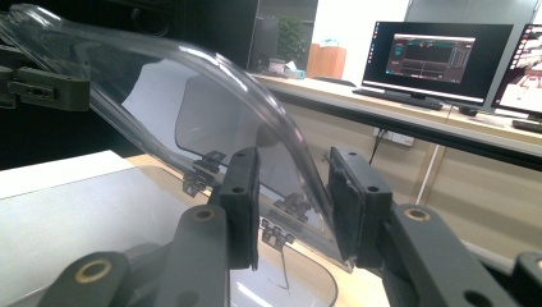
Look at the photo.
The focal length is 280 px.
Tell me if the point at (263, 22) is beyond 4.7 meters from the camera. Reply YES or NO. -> NO
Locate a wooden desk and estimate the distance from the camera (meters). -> (409, 120), 0.917 meters
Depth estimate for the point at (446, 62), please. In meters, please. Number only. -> 1.354
